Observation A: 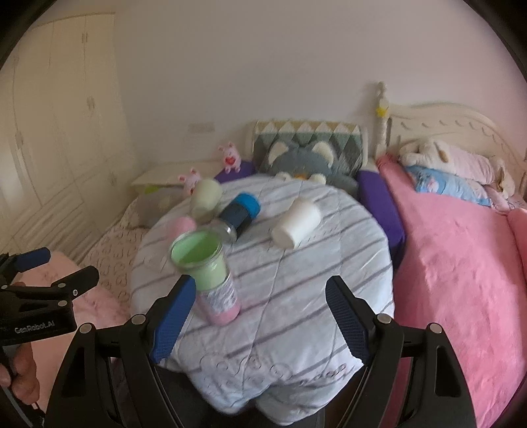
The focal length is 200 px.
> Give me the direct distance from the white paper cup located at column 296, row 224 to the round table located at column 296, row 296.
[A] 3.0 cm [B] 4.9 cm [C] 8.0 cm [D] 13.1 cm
[D]
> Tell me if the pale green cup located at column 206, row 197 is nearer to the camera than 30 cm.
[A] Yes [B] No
[B]
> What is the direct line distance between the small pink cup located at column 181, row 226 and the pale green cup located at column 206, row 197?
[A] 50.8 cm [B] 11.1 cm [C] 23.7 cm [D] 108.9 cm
[B]
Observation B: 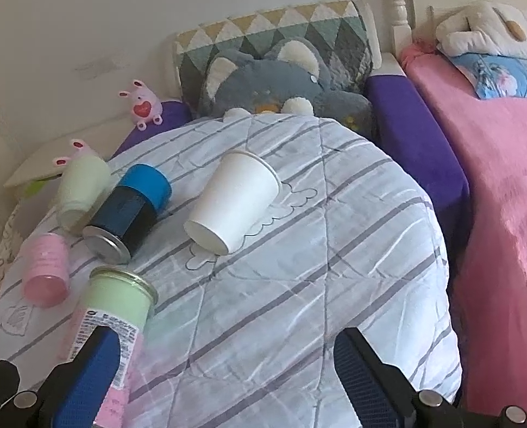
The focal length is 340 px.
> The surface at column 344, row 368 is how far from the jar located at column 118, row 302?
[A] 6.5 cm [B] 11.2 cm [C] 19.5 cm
[C]
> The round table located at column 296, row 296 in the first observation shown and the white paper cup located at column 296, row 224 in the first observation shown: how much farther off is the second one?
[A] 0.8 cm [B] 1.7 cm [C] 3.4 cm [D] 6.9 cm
[D]
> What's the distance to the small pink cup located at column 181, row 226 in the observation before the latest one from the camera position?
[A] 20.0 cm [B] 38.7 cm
[B]
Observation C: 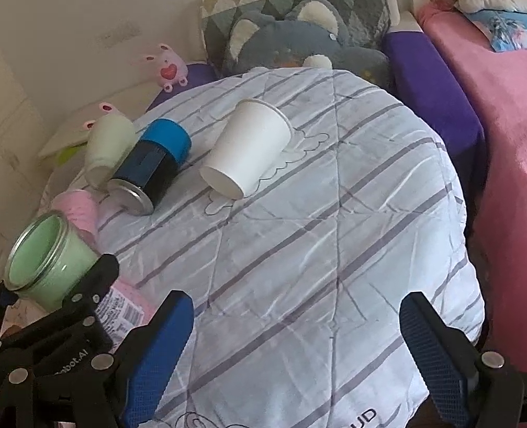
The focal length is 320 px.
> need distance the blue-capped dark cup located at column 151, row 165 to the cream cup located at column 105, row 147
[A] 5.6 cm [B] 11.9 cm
[B]
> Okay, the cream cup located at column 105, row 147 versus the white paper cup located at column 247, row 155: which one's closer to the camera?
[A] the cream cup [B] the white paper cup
[B]
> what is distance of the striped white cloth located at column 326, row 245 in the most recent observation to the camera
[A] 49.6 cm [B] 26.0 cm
[B]
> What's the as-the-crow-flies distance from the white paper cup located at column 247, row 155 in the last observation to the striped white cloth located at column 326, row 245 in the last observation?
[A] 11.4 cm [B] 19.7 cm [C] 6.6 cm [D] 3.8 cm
[A]
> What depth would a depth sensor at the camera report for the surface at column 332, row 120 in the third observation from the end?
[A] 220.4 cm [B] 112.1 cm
[B]
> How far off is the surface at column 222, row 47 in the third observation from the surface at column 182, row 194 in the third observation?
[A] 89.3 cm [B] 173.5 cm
[A]
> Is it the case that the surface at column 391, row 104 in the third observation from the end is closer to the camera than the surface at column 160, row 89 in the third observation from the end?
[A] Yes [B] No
[A]
